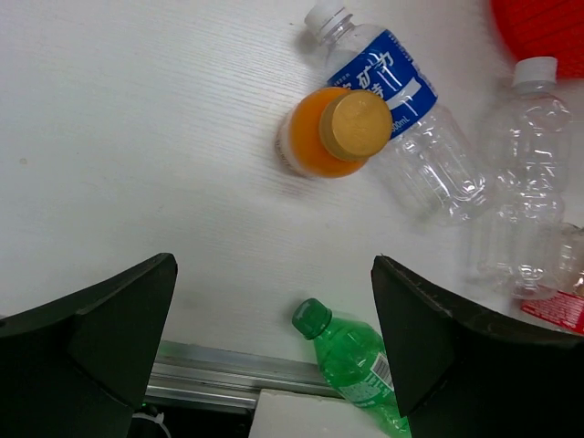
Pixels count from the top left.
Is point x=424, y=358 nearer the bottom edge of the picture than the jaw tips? Yes
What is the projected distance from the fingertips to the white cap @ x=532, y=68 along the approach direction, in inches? 9 inches
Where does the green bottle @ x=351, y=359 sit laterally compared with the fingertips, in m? Right 0.06 metres
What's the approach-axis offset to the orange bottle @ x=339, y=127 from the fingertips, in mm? 87 millimetres
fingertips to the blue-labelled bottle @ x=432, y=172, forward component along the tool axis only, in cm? 16 centimetres
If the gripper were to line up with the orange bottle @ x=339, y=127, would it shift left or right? Right
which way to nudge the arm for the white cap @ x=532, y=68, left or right Right
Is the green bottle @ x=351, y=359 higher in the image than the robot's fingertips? No
